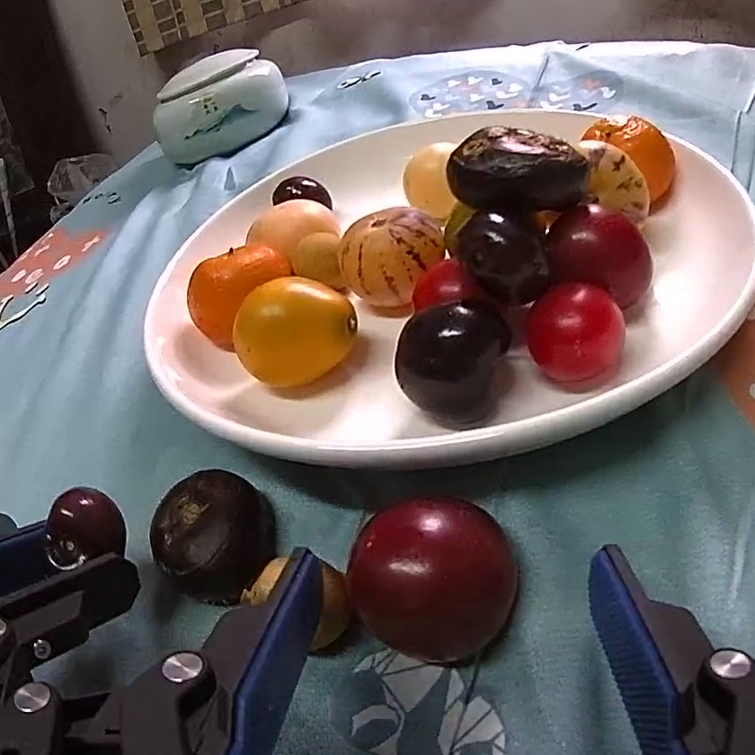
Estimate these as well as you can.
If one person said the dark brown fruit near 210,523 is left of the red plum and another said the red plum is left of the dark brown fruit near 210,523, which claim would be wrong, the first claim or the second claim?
The second claim.

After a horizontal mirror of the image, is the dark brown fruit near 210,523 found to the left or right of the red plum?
Right.

